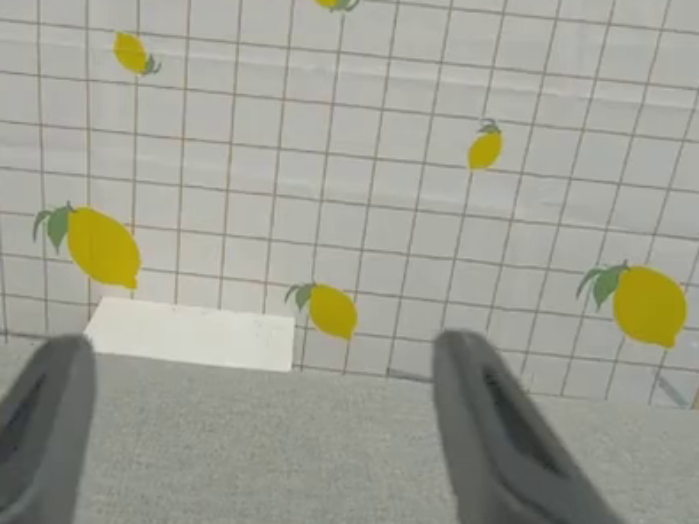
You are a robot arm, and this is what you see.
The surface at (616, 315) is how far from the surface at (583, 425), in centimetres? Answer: The distance is about 57.0 cm.
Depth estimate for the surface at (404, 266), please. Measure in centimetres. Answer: Roughly 95.2 cm.
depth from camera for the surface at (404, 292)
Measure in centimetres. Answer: Maybe 96.4 cm.
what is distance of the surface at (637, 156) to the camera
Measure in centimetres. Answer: Estimated at 91.4 cm.
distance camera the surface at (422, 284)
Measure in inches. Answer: The depth is 37.9 in.
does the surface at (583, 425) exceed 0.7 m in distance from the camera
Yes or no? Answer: No
